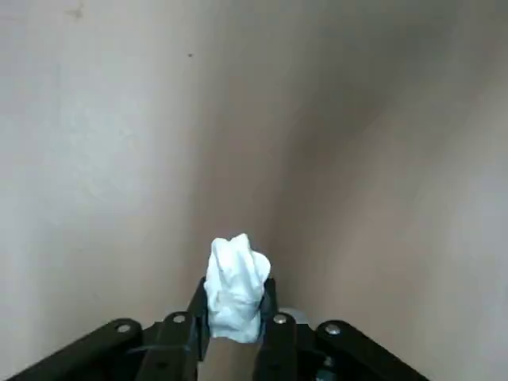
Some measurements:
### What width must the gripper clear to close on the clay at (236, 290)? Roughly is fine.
3 centimetres.

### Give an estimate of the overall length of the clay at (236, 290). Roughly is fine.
5 centimetres.

